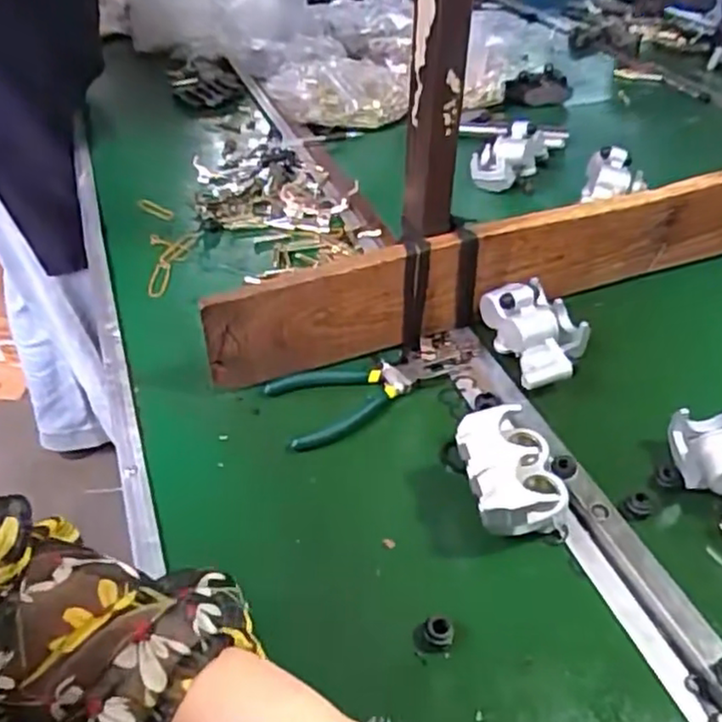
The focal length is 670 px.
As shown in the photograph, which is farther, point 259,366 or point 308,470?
point 259,366

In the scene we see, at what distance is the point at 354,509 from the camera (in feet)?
1.503

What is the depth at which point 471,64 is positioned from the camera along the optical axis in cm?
97.7

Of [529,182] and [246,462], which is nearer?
[246,462]

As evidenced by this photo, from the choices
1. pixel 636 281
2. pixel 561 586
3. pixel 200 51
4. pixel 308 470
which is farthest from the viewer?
pixel 200 51

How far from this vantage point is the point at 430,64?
463mm

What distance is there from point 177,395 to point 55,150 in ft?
1.587

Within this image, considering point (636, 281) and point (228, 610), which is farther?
point (636, 281)

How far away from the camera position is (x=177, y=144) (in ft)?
3.010

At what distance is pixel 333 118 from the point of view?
92.0 centimetres

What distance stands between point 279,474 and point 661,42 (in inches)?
48.20

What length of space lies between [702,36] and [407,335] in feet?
3.666

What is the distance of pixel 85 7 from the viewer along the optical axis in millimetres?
864

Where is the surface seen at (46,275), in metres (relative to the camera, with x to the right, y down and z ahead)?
(-0.444, -0.120, 0.950)

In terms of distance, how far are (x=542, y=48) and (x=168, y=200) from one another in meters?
0.797

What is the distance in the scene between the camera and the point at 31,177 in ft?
2.817

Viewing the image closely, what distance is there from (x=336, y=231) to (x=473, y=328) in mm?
210

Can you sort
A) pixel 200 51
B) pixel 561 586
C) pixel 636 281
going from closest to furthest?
pixel 561 586 → pixel 636 281 → pixel 200 51

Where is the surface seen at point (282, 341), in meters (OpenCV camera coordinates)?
(-0.061, -0.016, 0.527)

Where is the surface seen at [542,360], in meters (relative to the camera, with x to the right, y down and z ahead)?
(0.143, 0.000, 0.531)

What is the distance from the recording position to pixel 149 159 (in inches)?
34.56

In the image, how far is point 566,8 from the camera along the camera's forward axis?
1417mm

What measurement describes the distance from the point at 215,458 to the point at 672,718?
1.076ft
